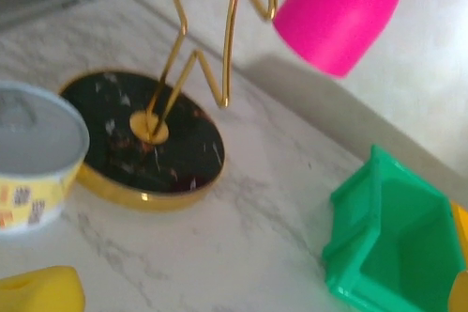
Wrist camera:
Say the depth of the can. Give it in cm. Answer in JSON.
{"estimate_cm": 21.2}
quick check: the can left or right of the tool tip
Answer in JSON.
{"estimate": "left"}
